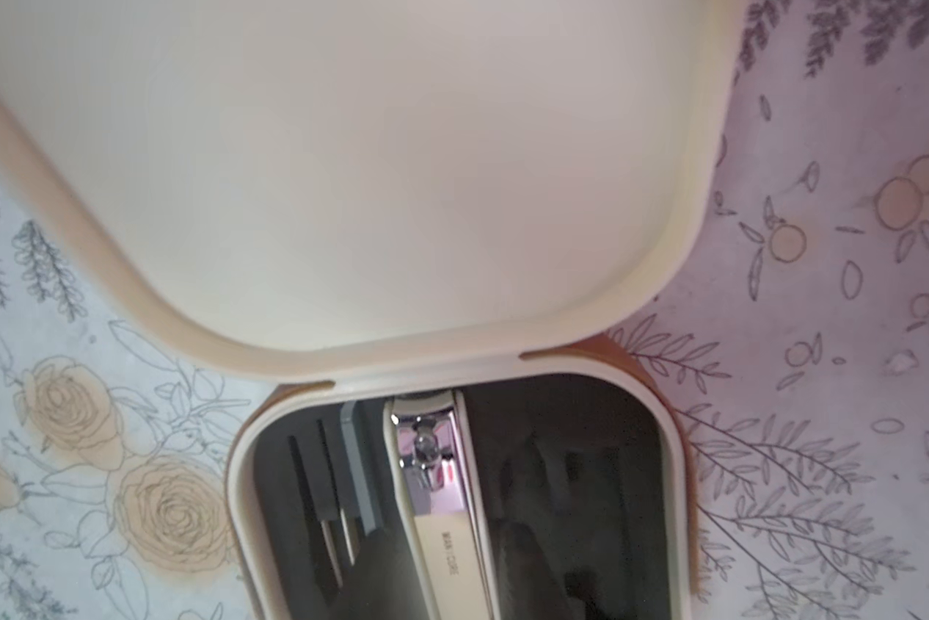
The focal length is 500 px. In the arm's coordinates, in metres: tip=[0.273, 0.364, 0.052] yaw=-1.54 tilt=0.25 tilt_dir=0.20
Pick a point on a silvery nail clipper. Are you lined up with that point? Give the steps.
Silvery nail clipper: at (440, 518)
Spot straight below the gripper: (453, 488)
Error right in the picture ≈ -0.003 m
Error up in the picture ≈ -0.009 m
Picture right, in the arm's axes = (cos(yaw), sin(yaw)) = (cos(-1.54), sin(-1.54)) = (0.031, -1.000)
Picture up, in the arm's axes = (-sin(yaw), cos(yaw)) = (1.000, 0.031)
Move = error right · picture right + error up · picture up = -0.003 · (0.031, -1.000) + (-0.009) · (1.000, 0.031) = (-0.009, 0.003) m
New position = tip + move = (0.273, 0.364) + (-0.009, 0.003) = (0.264, 0.367) m
Distance to move = √((-0.009)² + 0.003²) = 0.009 m
Lined up (within 0.02 m)? 0.009 < 0.02, so yes
